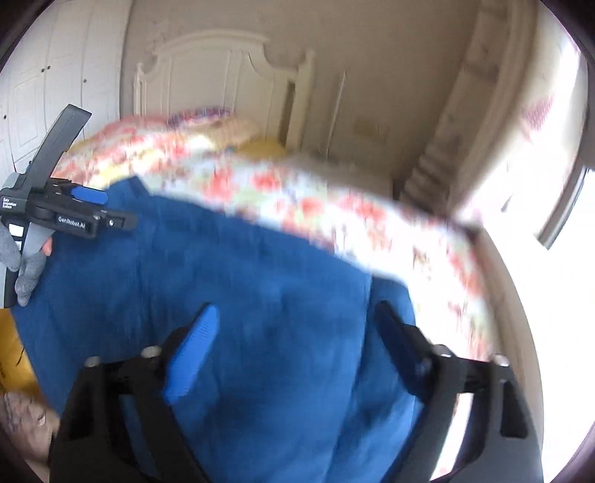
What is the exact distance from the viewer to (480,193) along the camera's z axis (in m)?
0.38

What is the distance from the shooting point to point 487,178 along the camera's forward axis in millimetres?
355

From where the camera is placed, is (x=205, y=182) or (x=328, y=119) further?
(x=328, y=119)

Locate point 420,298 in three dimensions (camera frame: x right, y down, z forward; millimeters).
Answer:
(182, 84, 301)

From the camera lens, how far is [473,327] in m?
0.27

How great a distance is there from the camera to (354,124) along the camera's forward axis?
1.04 metres

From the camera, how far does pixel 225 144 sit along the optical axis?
3.185 feet

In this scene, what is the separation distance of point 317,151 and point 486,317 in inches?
43.63

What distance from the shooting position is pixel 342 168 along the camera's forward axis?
1.05 m

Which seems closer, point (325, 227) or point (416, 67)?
point (325, 227)

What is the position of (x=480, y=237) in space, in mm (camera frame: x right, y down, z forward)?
(444, -11, 432)

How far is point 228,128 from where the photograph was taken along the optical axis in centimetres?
103.1

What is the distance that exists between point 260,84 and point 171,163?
0.88 meters

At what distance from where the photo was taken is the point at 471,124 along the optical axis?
0.57 m

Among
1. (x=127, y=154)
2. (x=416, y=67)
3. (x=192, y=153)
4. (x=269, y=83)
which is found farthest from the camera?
(x=269, y=83)

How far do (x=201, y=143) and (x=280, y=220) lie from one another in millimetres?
421

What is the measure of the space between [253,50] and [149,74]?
1004 millimetres

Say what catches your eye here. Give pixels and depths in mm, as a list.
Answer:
- white carved headboard (219,70): 1052 mm
